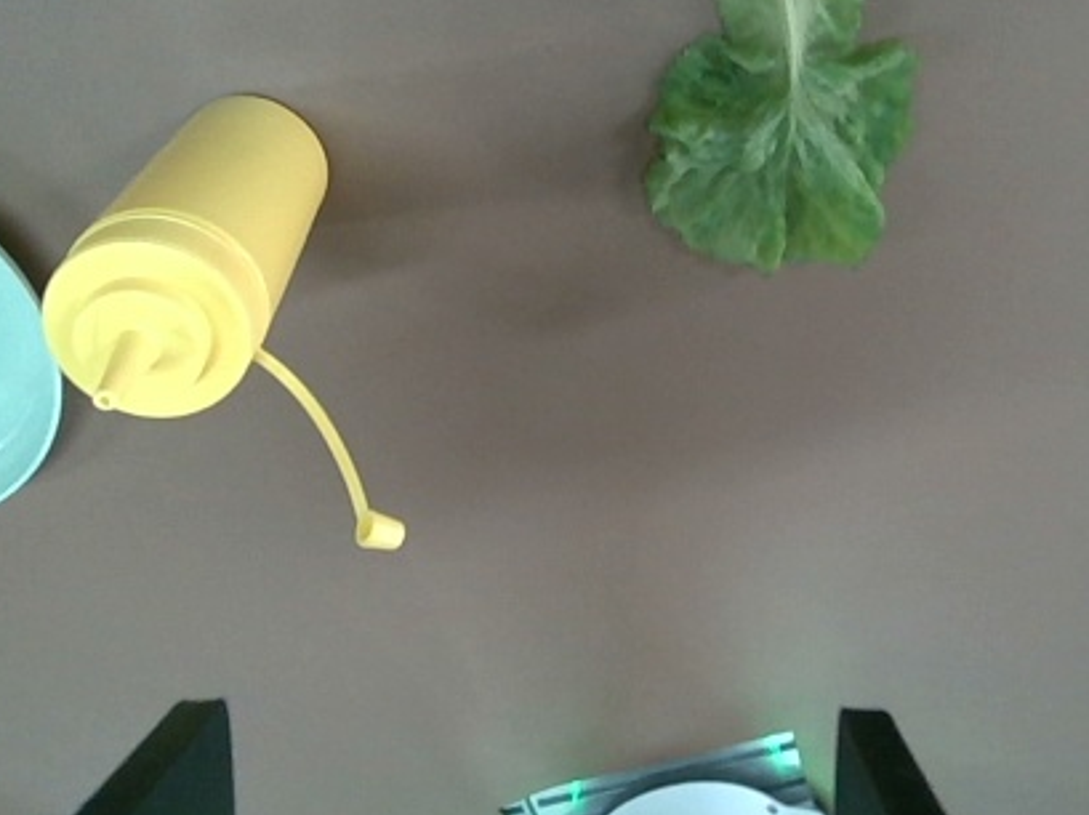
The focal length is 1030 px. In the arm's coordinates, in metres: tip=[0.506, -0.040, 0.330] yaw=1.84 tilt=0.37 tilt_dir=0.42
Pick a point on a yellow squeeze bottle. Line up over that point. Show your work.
Yellow squeeze bottle: pixel (163, 299)
Where the gripper would land: (531, 146)
Error right in the image: about -0.108 m
Error up in the image: about 0.006 m (measured in the arm's xy plane; from this camera angle, the point appears below the landing spot)
Image right, in the arm's axes = (cos(yaw), sin(yaw)) = (cos(1.84), sin(1.84)) = (-0.266, 0.964)
Image up, in the arm's axes = (-sin(yaw), cos(yaw)) = (-0.964, -0.266)
Move = error right * image right + error up * image up = -0.108 * (-0.266, 0.964) + 0.006 * (-0.964, -0.266) = (0.023, -0.106) m
Goal = tip + move = (0.506, -0.040) + (0.023, -0.106) = (0.529, -0.146) m
Length of the move = sqrt(0.023^2 + (-0.106)^2) = 0.108 m
Lined up to begin with (within 0.02 m)? 0.108 >= 0.02, so no
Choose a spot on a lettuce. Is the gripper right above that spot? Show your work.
Lettuce: pixel (778, 121)
Where the gripper would land: (531, 146)
Error right in the image: about 0.107 m
Error up in the image: about 0.013 m
Image right, in the arm's axes = (cos(yaw), sin(yaw)) = (cos(1.84), sin(1.84)) = (-0.266, 0.964)
Image up, in the arm's axes = (-sin(yaw), cos(yaw)) = (-0.964, -0.266)
Move = error right * image right + error up * image up = 0.107 * (-0.266, 0.964) + 0.013 * (-0.964, -0.266) = (-0.041, 0.100) m
Goal = tip + move = (0.506, -0.040) + (-0.041, 0.100) = (0.465, 0.060) m
Length of the move = sqrt((-0.041)^2 + 0.100^2) = 0.108 m
Lined up (within 0.02 m)? 0.108 >= 0.02, so no
